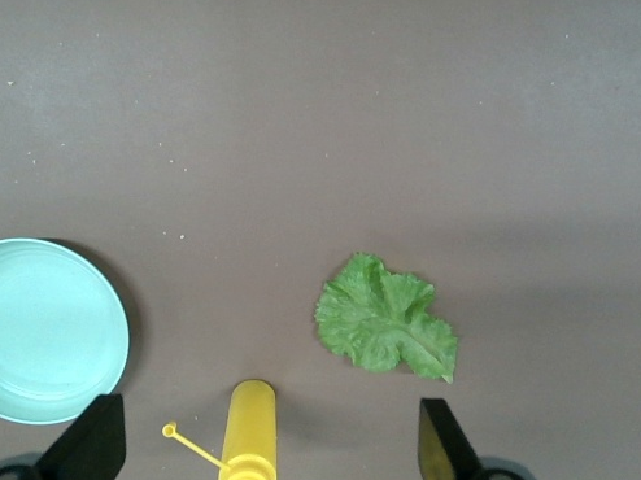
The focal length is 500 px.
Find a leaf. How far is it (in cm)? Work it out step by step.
Pixel: (374, 321)
Endpoints: (323, 290), (454, 355)
Apparent span = √((454 - 323)² + (355 - 290)²) = 146 px
Actual span ≈ 15.8 cm
Distance = focal length × actual span / apparent span = 500 × 15.8 / 146 = 54.1 cm
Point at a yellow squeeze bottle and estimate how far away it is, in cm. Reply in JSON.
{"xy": [247, 465], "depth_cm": 40.5}
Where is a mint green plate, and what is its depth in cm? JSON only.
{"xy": [27, 321], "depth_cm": 52.5}
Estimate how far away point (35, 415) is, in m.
0.524
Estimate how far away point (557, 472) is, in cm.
56.5
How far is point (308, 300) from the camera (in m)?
0.529
